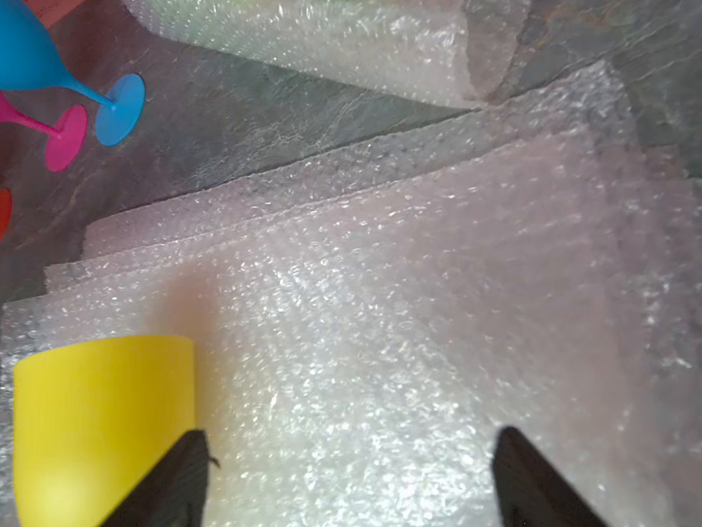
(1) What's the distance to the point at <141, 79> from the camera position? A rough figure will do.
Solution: about 394 mm
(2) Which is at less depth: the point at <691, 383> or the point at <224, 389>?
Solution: the point at <691, 383>
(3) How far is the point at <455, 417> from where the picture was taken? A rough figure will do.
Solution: about 181 mm
